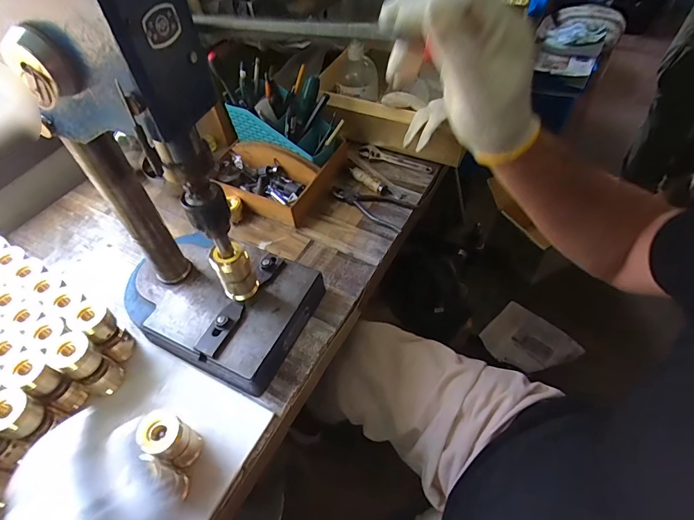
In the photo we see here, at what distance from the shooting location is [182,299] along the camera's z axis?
0.52 metres

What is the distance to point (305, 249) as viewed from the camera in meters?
0.64

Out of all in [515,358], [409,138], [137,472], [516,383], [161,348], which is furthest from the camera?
[515,358]

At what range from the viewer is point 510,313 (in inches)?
51.67

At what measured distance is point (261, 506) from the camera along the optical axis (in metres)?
1.01

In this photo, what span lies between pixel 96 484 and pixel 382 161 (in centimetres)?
63.7

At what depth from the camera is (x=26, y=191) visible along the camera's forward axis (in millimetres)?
691

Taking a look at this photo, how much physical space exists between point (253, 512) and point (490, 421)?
74.9cm

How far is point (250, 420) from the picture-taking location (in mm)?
468

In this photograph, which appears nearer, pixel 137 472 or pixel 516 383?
pixel 137 472

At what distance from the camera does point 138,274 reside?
0.55m

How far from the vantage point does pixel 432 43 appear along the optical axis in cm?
26.9

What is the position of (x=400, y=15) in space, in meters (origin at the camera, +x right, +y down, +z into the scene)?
(0.036, -0.168, 0.268)

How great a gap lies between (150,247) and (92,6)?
0.32 meters

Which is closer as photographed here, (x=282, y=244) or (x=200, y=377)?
(x=200, y=377)

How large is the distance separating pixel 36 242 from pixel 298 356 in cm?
50.4

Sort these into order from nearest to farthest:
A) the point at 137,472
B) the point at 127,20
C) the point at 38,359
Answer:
the point at 127,20, the point at 137,472, the point at 38,359

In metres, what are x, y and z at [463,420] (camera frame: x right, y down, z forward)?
(0.172, 0.236, 0.576)

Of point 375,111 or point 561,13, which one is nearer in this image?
point 375,111

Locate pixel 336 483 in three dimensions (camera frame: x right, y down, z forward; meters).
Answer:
(-0.026, 0.588, 1.029)

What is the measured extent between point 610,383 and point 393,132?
996 millimetres

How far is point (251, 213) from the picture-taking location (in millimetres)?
682

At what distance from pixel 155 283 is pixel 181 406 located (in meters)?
0.17
